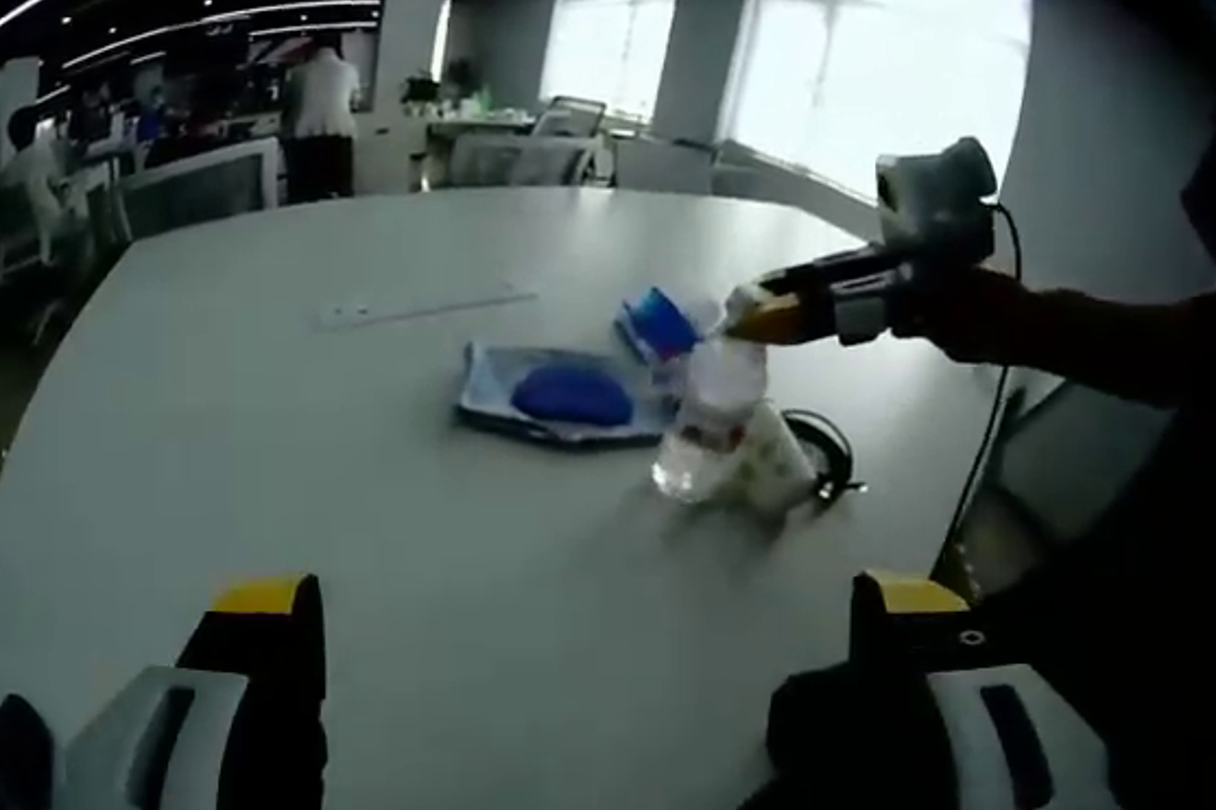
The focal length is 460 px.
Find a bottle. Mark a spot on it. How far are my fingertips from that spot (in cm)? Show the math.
Where the fingertips would meet: pixel (603, 538), depth ~ 12.4 cm
Bottle: pixel (725, 374), depth ~ 31.0 cm
Ahead = object depth - fingertip depth = 31.0 - 12.4 = 18.6 cm
Right of the fingertips ~ 8.0 cm
Down from the fingertips ~ -4.1 cm
Total distance = sqrt(ahead**2 + right**2 + down**2) = sqrt(18.6**2 + 8.0**2 + (-4.1)**2) = 20.7 cm
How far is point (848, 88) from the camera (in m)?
1.886
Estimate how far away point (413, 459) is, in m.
0.347
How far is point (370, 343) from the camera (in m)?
0.461
